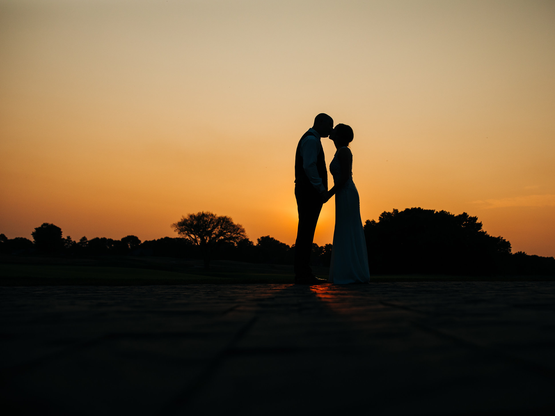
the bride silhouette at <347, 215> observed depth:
4217mm
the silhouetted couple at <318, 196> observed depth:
4085mm
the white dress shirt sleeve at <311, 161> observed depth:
3995mm
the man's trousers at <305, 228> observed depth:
4088mm
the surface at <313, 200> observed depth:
4088mm
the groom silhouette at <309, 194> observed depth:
4073mm
